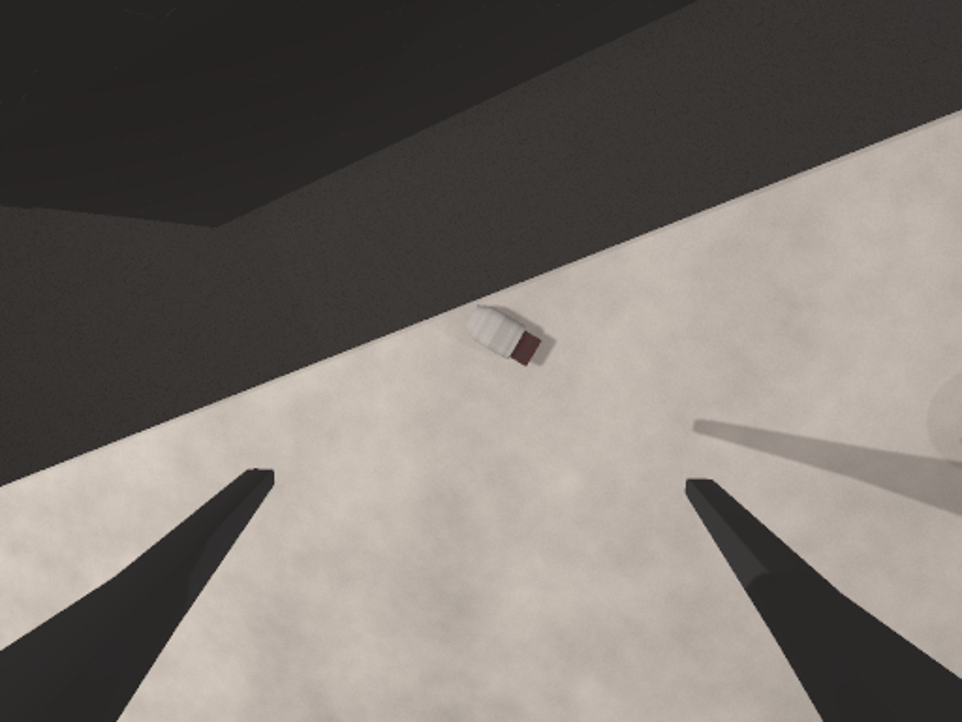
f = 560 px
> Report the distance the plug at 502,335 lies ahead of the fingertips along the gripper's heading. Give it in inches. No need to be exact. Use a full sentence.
Along the gripper's pointing direction, the plug at 502,335 lies ahead of the fingertips by 4 inches.
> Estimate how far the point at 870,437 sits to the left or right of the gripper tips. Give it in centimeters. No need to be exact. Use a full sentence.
The lateral move that lines the hand up with the point at 870,437 is 17 centimeters to the right.
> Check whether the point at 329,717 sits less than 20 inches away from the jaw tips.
yes
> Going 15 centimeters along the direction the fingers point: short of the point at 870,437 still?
no
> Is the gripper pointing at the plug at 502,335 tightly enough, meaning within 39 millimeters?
yes
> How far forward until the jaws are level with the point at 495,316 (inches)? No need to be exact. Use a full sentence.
The fingertips would come level with the point at 495,316 after a forward move of 5 inches.
